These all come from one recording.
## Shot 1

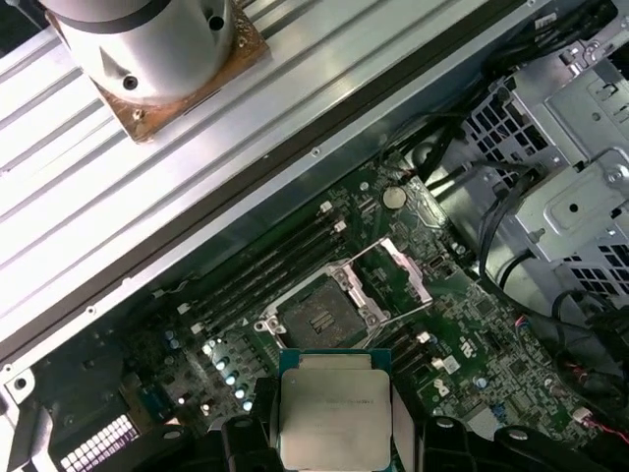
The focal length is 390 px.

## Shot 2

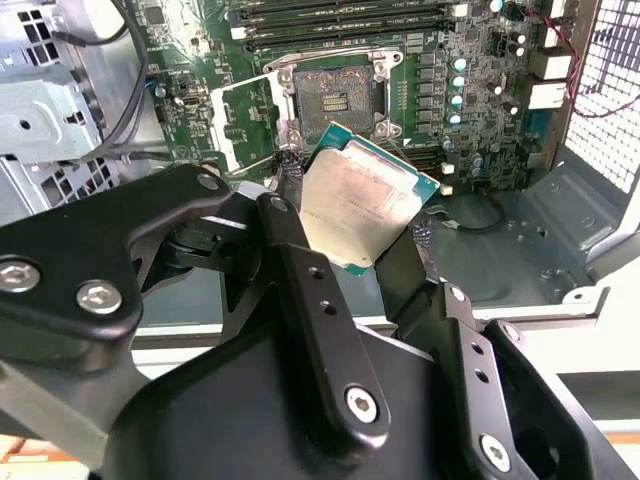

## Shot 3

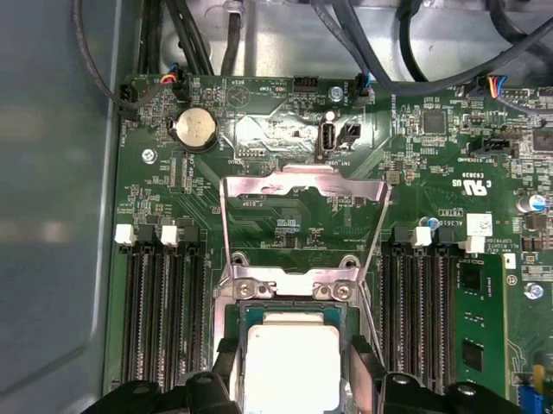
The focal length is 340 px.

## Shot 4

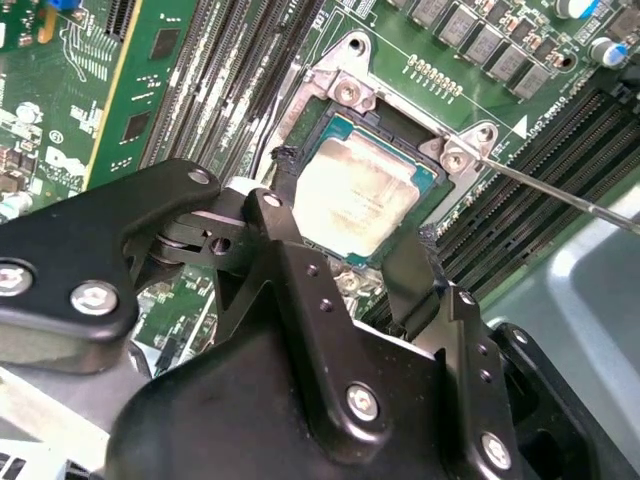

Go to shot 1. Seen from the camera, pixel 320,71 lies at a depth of 0.373 m.
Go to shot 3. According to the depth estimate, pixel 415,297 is 0.165 m from the camera.
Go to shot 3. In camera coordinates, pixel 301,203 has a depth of 0.172 m.
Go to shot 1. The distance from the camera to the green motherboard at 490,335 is 0.332 m.
